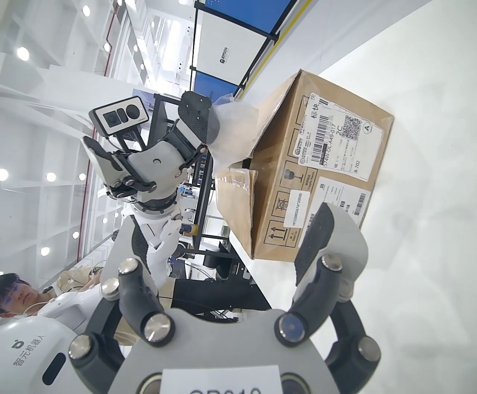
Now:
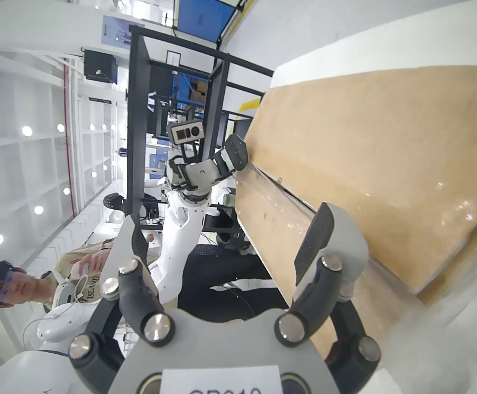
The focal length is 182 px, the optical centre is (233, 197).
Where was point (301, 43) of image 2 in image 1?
hidden
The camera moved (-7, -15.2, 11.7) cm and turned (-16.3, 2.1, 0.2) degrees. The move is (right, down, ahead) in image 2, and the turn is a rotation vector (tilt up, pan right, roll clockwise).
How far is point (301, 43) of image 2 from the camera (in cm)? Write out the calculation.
Same point in image 1: hidden, so can't triangulate
Depth by eye ≈ 136.8 cm
